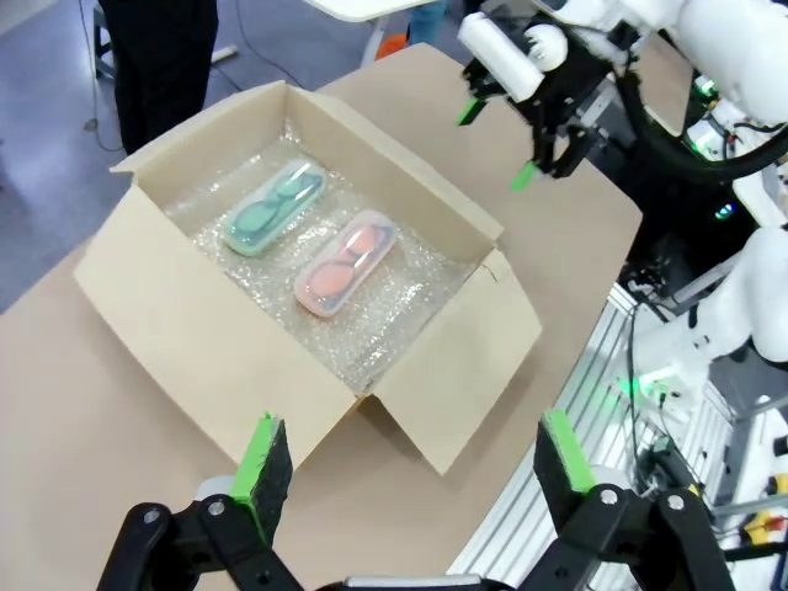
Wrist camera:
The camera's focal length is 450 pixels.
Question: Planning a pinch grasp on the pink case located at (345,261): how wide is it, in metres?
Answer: 0.065 metres

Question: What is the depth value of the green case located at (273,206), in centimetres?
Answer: 53.4 centimetres

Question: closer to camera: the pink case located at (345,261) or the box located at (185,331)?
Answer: the box

